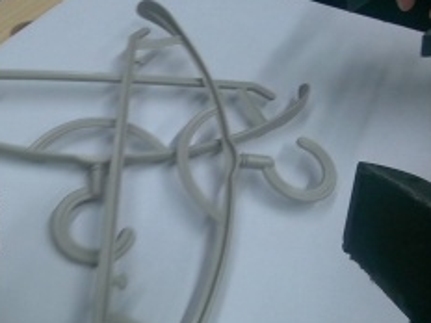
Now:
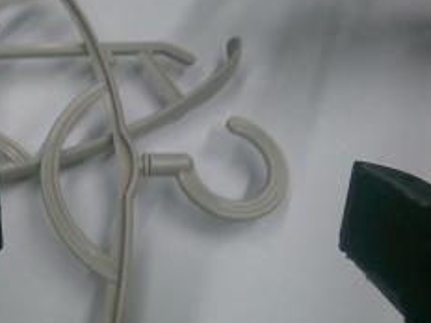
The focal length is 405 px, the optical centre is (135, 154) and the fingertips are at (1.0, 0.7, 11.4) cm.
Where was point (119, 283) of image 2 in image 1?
[226, 226]
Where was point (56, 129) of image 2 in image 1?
[185, 132]
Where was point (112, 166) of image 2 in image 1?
[219, 159]
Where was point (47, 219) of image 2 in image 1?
[180, 186]
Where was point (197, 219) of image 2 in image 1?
[274, 199]
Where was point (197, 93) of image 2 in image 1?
[277, 119]
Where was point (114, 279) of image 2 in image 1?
[223, 223]
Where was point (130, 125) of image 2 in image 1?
[233, 135]
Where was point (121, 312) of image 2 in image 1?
[227, 246]
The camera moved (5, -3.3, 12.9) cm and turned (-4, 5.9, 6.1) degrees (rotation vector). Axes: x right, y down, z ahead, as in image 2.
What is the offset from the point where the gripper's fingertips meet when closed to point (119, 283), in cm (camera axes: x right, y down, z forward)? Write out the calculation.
Match in image 1: (226, 226)
Lens distortion: small
Corrected for the turn = (226, 226) rotated by (4, -5.9, -6.1) degrees = (188, 189)
Shift in y = 189 - 283 = -94 px
Pixels from centre = 189 - 154 = 35 px
Depth = (focal length × move down - pixels from centre × move ahead) / shift = (405 × (-3.3) - 35 × 12.9) / (-94) = (-1336.5 - 451.5) / (-94) = -1788 / (-94) = 19.0 cm
Right of the camera = (x - centre x) × depth / focal length = (119 - 135) × 19.0 / 405 = -0.8 cm
Down from the camera = (y - centre y) × depth / focal length = (283 - 154) × 19.0 / 405 = 6.1 cm
Offset = (right, down, depth) - fingertips = (-0.8, 6.1, 19.0) - (1.0, 0.7, 11.4) = (-1.8, 5.4, 7.6) cm
Is that point where the fingertips would close? no
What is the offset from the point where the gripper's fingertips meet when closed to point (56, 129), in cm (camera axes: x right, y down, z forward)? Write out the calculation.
Match in image 1: (185, 132)
Lens distortion: small
Corrected for the turn = (185, 132) rotated by (4, -5.9, -6.1) degrees = (139, 101)
Shift in x = 139 - 56 = 83 px
Pixels from centre = 139 - 135 = 4 px
Depth = (focal length × move right - pixels from centre × move ahead) / shift = (405 × 5 - 4 × 12.9) / 83 = (2025 - 51.6) / 83 = 1973.4 / 83 = 23.8 cm
Right of the camera = (x - centre x) × depth / focal length = (56 - 135) × 23.8 / 405 = -4.6 cm
Down from the camera = (y - centre y) × depth / focal length = (129 - 154) × 23.8 / 405 = -1.5 cm
Offset = (right, down, depth) - fingertips = (-4.6, -1.5, 23.8) - (1.0, 0.7, 11.4) = (-5.6, -2.2, 12.4) cm
Is that point where the fingertips would close? no
